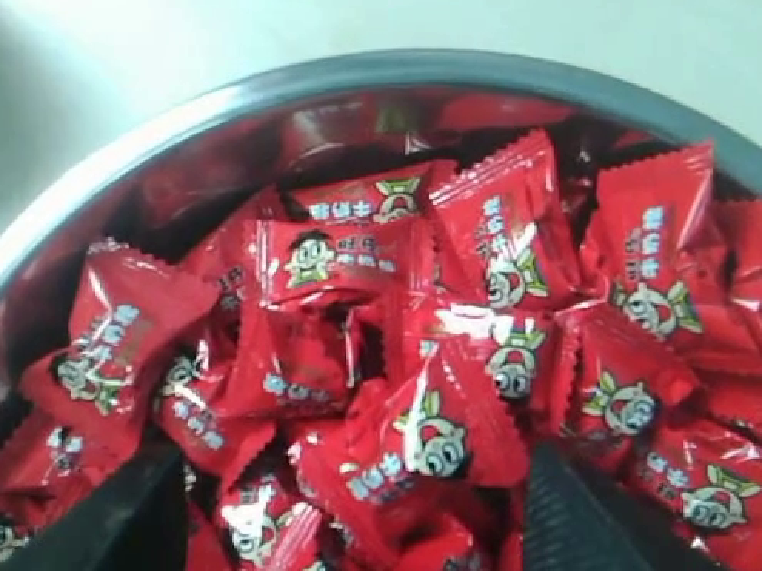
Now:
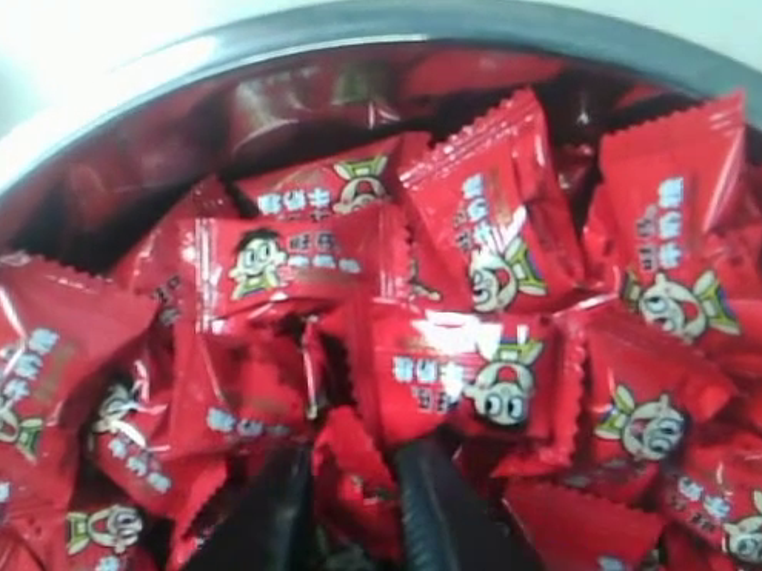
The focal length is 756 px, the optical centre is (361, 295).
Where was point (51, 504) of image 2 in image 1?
[116, 456]
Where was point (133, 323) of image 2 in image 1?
[199, 305]
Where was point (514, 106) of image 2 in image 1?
[529, 143]
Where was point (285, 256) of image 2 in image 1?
[334, 254]
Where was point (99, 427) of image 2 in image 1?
[165, 391]
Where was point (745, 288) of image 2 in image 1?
[708, 296]
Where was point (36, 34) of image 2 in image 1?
[118, 58]
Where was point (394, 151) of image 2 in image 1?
[426, 174]
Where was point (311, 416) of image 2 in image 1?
[349, 385]
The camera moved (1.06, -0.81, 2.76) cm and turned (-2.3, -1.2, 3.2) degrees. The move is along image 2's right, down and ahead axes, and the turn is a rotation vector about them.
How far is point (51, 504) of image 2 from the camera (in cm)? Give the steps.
In image 1: (116, 456)
Lens distortion: small
Corrected for the turn = (116, 456) rotated by (2.3, 1.2, -3.2) degrees = (144, 436)
Disparity in x = 144 − 51 = 93 px
Pixels from centre = 144 − 361 = -217 px
Depth = (focal length × move right − pixels from centre × move ahead) / disparity = (756 × 1.06 − (-217) × 2.76) / 93 = (801.36 − (-598.92)) / 93 = 1400.28 / 93 = 15.1 cm
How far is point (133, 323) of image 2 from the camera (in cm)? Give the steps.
In image 1: (199, 305)
Lens distortion: small
Corrected for the turn = (199, 305) rotated by (2.3, 1.2, -3.2) degrees = (215, 283)
Disparity in x = 215 − 133 = 82 px
Pixels from centre = 215 − 361 = -146 px
Depth = (focal length × move right − pixels from centre × move ahead) / disparity = (756 × 1.06 − (-146) × 2.76) / 82 = (801.36 − (-402.96)) / 82 = 1204.32 / 82 = 14.7 cm
